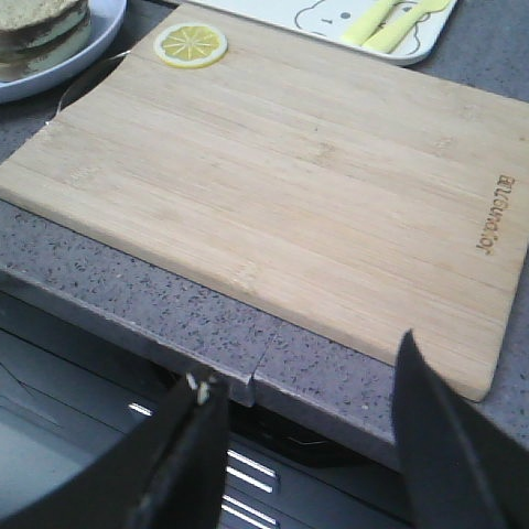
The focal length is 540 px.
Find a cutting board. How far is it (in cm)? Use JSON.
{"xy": [352, 193], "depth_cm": 34.9}
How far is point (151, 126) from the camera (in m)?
0.380
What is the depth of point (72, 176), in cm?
35.1
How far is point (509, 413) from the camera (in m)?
0.283
